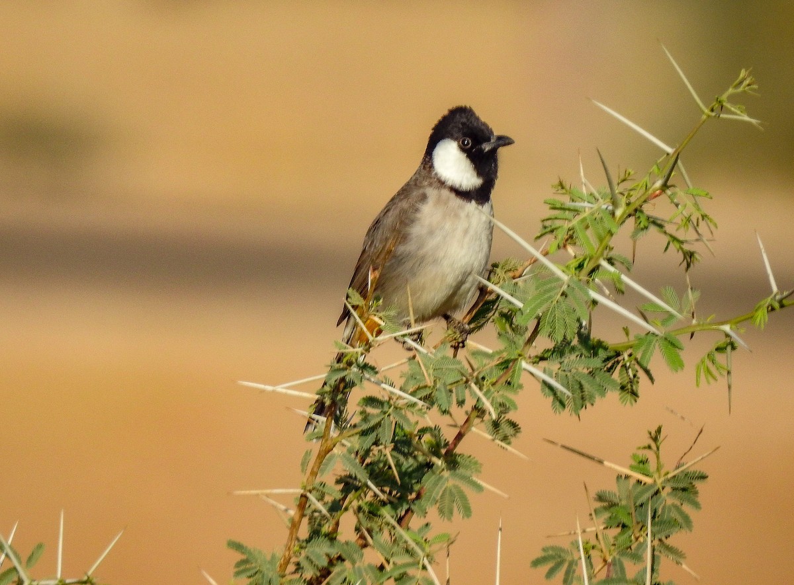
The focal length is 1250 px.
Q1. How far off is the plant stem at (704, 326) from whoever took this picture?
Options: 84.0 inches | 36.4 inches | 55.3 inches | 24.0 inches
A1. 24.0 inches

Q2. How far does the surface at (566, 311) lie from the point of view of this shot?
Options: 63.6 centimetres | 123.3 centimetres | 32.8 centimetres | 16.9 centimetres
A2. 63.6 centimetres

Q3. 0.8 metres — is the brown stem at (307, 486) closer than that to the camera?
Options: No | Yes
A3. Yes

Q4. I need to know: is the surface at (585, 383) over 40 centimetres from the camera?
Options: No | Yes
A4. Yes

